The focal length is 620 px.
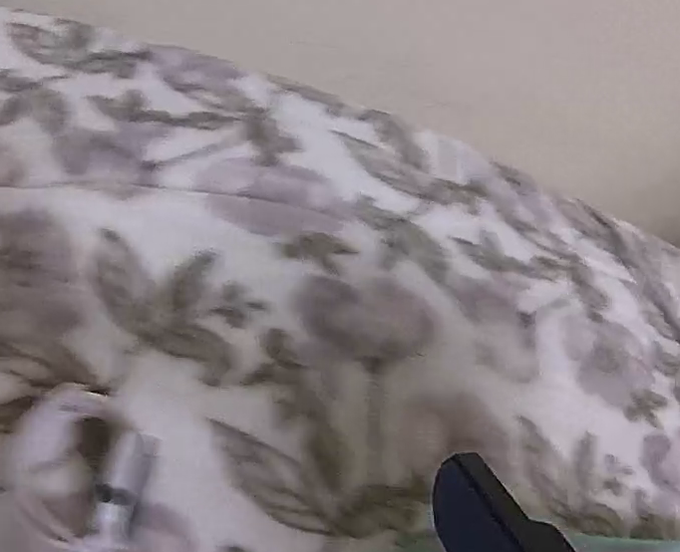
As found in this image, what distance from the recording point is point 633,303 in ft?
1.23

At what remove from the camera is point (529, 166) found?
1.382 feet

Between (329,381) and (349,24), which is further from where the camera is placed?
(349,24)

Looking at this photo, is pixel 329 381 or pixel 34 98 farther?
pixel 34 98

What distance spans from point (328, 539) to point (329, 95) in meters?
0.27

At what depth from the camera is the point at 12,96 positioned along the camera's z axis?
0.955ft

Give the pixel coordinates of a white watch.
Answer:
[93, 483]

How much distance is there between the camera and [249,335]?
261 millimetres

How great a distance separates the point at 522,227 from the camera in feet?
1.22

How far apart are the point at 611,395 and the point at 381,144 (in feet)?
0.65

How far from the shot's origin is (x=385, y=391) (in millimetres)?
270

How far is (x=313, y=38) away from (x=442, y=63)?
83mm

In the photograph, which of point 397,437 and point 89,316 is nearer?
point 89,316

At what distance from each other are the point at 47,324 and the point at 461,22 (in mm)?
292

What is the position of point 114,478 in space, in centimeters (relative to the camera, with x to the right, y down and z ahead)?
(-6.9, 6.5, 17.7)

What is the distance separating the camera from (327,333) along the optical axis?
276 millimetres

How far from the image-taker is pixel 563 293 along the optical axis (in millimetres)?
352

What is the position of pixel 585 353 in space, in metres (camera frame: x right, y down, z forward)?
(0.143, 0.042, 0.332)
